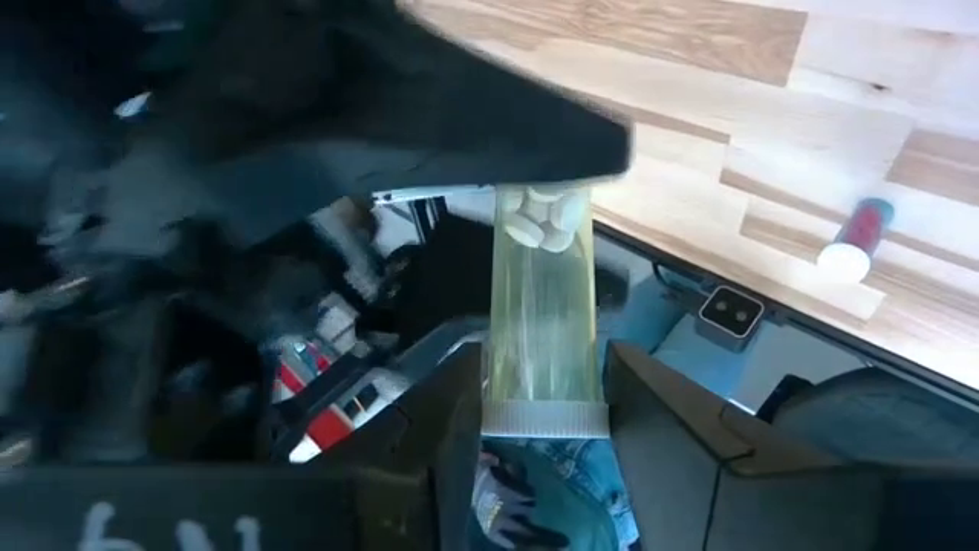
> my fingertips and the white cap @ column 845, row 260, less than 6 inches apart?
nope
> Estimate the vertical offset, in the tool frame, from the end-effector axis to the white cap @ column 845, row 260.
down: 1.6 inches
